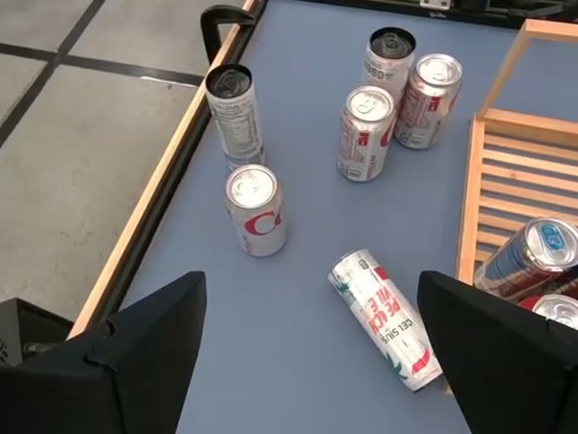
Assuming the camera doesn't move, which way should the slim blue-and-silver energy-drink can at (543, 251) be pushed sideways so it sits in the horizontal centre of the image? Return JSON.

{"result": "left"}

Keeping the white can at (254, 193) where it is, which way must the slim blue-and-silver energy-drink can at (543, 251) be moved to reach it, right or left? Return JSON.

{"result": "left"}

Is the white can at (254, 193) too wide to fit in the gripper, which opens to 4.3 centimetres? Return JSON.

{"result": true}

